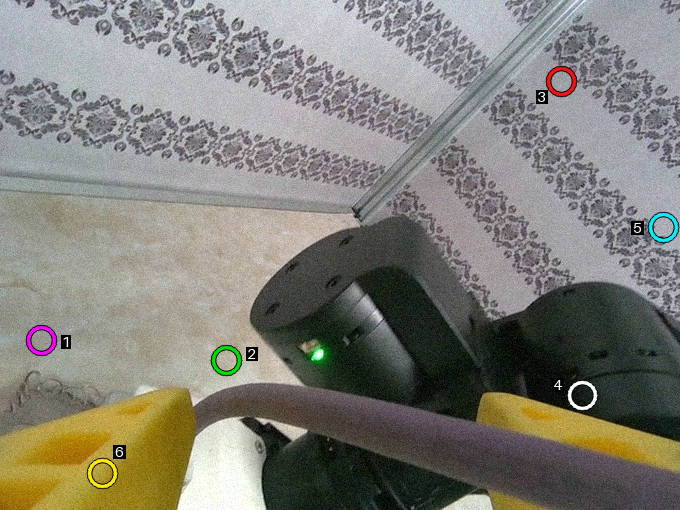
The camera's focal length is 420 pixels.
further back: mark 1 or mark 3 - mark 3
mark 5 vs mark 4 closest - mark 4
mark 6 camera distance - 6.0 centimetres
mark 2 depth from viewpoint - 45.6 centimetres
